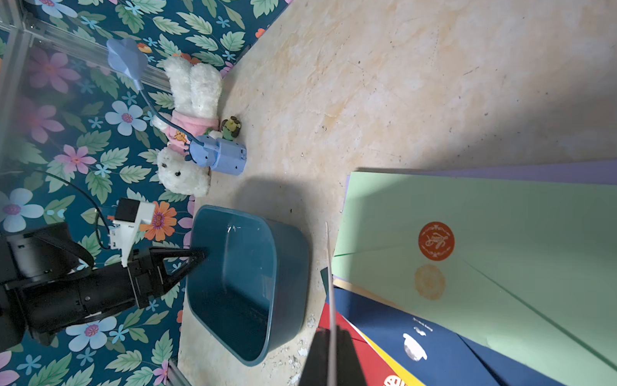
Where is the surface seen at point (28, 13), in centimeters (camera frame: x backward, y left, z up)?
(-60.6, 60.7, 36.1)

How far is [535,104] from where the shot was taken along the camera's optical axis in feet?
0.583

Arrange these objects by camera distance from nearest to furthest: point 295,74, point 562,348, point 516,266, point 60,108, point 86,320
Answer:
1. point 562,348
2. point 516,266
3. point 86,320
4. point 295,74
5. point 60,108

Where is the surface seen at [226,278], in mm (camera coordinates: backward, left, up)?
(-467, 145, -142)

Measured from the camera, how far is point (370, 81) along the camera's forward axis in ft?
1.004

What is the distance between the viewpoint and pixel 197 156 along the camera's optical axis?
0.487m

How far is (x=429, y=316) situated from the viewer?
0.195 meters

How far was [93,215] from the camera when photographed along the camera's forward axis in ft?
2.186

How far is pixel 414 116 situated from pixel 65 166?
777mm

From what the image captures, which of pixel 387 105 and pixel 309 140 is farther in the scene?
pixel 309 140

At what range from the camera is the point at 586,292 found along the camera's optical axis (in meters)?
0.136

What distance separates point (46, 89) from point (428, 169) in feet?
2.767

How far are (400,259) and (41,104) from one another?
0.834m

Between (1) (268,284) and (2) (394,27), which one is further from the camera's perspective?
(1) (268,284)

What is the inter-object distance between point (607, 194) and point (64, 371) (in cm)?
93.2

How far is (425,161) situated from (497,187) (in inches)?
2.58

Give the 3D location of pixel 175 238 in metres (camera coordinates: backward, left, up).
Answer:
(-0.776, 0.385, -0.123)

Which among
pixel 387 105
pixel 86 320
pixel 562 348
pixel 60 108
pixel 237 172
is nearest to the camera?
pixel 562 348

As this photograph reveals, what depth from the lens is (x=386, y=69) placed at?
0.953ft

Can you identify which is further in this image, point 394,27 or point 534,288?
point 394,27

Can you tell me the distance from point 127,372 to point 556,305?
0.880 m

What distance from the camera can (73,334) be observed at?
0.617 meters

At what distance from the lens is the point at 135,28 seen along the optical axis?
0.635 m
